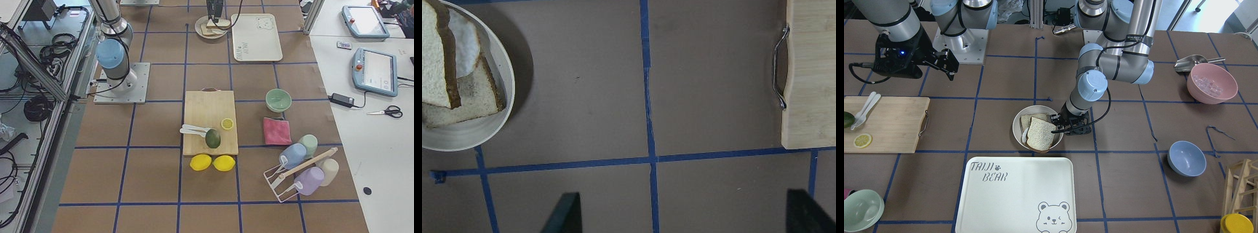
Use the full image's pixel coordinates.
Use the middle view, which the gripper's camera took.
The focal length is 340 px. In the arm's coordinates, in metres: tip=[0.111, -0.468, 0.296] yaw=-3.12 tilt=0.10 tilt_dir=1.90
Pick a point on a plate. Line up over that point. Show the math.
Plate: pixel (501, 113)
Spot straight below the gripper: (658, 73)
Error right in the picture ≈ -0.209 m
Error up in the picture ≈ -0.043 m
Picture right, in the arm's axes = (cos(yaw), sin(yaw)) = (cos(-3.12), sin(-3.12)) = (-1.000, -0.022)
Picture up, in the arm's axes = (-sin(yaw), cos(yaw)) = (0.022, -1.000)
Move = error right × picture right + error up × picture up = -0.209 × (-1.000, -0.022) + (-0.043) × (0.022, -1.000) = (0.208, 0.048) m
New position = tip + move = (0.111, -0.468) + (0.208, 0.048) = (0.319, -0.420) m
Length of the move = √(0.208² + 0.048²) = 0.213 m
Lined up to begin with (within 0.02 m)? 0.213 ≥ 0.02, so no
